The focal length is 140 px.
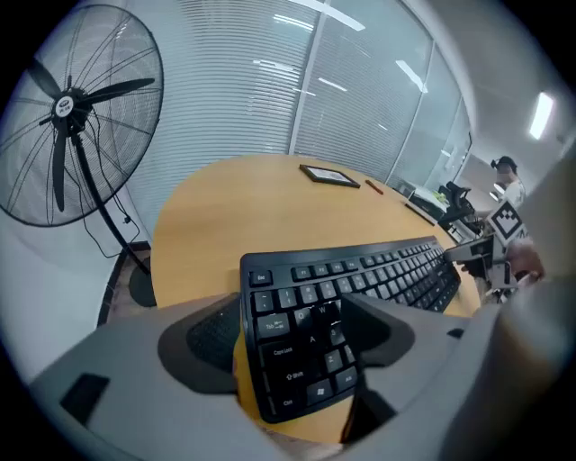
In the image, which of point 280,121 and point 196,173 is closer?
point 196,173

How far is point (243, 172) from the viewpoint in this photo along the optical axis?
37.2cm

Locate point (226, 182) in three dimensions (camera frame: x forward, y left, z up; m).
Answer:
(0.307, 0.156, 0.118)

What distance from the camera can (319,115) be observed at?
2.101 ft

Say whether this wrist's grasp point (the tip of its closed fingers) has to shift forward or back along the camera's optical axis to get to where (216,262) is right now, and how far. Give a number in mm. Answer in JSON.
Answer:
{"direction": "forward", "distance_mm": 37}

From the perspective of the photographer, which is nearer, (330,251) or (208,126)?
(330,251)

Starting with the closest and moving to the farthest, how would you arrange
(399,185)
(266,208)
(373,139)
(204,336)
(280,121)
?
(204,336)
(266,208)
(280,121)
(373,139)
(399,185)

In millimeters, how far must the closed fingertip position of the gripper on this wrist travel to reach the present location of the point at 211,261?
109

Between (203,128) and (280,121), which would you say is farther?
(280,121)

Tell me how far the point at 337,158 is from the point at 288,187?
2.414 feet

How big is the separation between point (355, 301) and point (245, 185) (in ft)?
1.02

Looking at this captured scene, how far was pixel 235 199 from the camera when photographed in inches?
9.97

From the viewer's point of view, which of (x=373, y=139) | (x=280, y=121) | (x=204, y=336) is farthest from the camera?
(x=373, y=139)

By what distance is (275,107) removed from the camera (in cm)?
56.2

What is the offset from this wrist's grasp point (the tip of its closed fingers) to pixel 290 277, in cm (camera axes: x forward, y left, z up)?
(-0.4, 0.8, 1.5)

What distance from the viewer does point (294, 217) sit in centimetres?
24.3

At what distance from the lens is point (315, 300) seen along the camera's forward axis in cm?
9.9

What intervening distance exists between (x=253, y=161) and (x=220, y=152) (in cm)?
32.1

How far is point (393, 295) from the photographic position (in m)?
0.11

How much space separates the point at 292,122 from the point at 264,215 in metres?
0.70

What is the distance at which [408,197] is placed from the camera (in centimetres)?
120.6

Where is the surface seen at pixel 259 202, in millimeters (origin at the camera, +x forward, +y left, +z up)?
(261, 60, 55)

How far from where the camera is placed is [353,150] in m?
0.85

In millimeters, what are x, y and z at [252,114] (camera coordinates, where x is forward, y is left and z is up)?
(556, 190, 587)

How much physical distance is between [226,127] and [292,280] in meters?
0.79

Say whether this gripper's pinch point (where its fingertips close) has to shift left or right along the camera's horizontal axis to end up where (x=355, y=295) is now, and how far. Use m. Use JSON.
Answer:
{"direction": "right", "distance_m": 0.037}

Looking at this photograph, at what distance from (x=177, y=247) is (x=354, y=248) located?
0.701ft
